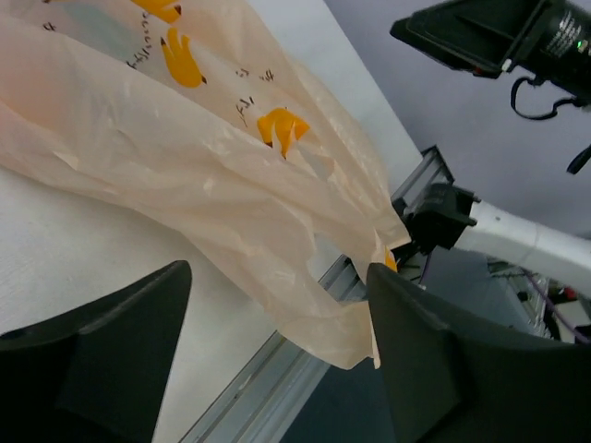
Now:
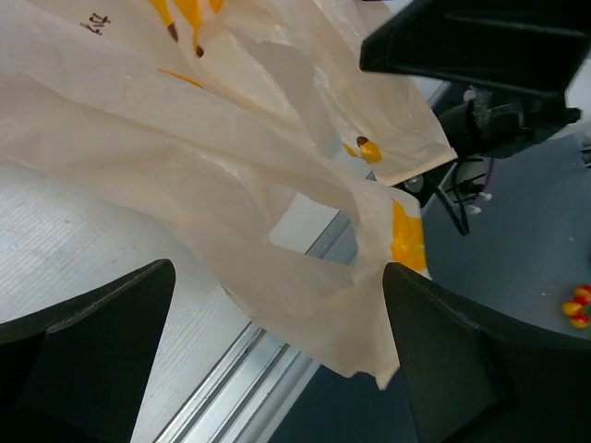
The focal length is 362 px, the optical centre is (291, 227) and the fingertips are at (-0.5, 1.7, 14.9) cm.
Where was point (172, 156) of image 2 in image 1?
[261, 207]
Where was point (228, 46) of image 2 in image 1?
[296, 155]
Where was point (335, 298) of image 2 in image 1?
[341, 310]
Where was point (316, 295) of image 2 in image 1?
[329, 306]
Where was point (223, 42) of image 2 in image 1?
[294, 153]
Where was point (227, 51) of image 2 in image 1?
[295, 157]
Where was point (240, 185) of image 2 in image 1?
[302, 227]
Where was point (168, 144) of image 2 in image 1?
[268, 198]
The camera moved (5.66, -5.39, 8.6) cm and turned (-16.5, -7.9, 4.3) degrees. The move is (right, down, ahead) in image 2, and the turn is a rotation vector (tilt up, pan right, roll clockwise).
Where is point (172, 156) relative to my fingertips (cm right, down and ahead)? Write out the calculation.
Same point in image 1: (261, 207)
Lens distortion: small
Corrected for the turn = (261, 207) rotated by (16.5, 7.9, -4.3) degrees = (305, 98)
Shift in x = 305 - 172 = 133 px
Pixels from centre = 305 - 291 = 14 px
Depth = (focal length * move right - pixels from centre * move ahead) / shift = (362 * 5.66 - 14 * 8.6) / 133 = (2048.92 - 120.4) / 133 = 1928.52 / 133 = 14.5 cm
Right of the camera = (x - centre x) * depth / focal length = (172 - 291) * 14.5 / 362 = -4.8 cm
Down from the camera = (y - centre y) * depth / focal length = (156 - 227) * 14.5 / 362 = -2.8 cm
Offset = (right, down, depth) - fingertips = (-4.8, -2.8, 14.5) - (-0.5, 1.7, 14.9) = (-4.3, -4.5, -0.4) cm
Is that point where the fingertips would close? no
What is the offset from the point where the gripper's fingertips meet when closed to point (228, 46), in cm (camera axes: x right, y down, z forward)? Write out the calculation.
Same point in image 1: (296, 155)
Lens distortion: small
Corrected for the turn = (296, 155) rotated by (16.5, 7.9, -4.3) degrees = (340, 33)
Shift in x = 340 - 228 = 112 px
Pixels from centre = 340 - 291 = 49 px
Depth = (focal length * move right - pixels from centre * move ahead) / shift = (362 * 5.66 - 49 * 8.6) / 112 = (2048.92 - 421.4) / 112 = 1627.52 / 112 = 14.5 cm
Right of the camera = (x - centre x) * depth / focal length = (228 - 291) * 14.5 / 362 = -2.5 cm
Down from the camera = (y - centre y) * depth / focal length = (46 - 227) * 14.5 / 362 = -7.2 cm
Offset = (right, down, depth) - fingertips = (-2.5, -7.2, 14.5) - (-0.5, 1.7, 14.9) = (-2.0, -8.9, -0.4) cm
Is that point where the fingertips would close? no
